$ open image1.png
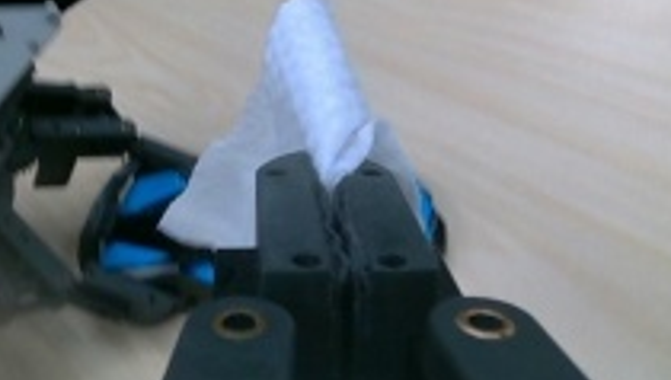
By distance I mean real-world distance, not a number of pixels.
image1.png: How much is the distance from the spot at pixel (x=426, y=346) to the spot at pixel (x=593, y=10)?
0.329 m
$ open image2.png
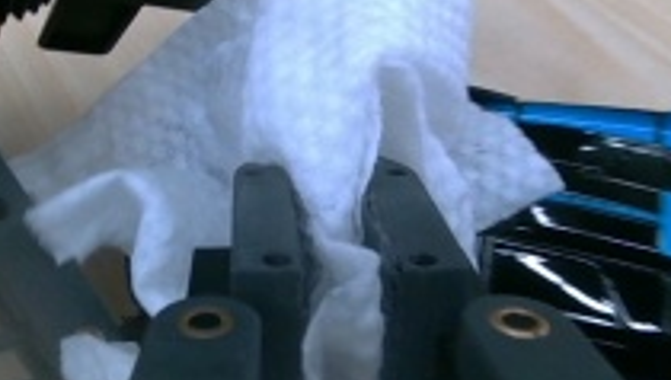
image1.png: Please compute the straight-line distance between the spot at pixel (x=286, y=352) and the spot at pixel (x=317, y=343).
0.014 m
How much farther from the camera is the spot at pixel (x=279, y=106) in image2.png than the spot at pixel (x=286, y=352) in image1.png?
0.021 m
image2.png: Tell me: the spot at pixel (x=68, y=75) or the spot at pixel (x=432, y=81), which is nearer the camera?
The spot at pixel (x=432, y=81)
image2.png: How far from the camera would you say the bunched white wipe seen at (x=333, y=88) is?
0.086 m
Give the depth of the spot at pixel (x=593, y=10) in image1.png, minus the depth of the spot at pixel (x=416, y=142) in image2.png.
0.269 m
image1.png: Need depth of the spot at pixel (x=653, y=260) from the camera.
0.263 m
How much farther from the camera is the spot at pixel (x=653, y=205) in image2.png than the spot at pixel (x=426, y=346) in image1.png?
0.037 m
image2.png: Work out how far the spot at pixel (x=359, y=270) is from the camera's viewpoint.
0.080 m
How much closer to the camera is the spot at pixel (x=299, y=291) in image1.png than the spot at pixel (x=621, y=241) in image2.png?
0.031 m
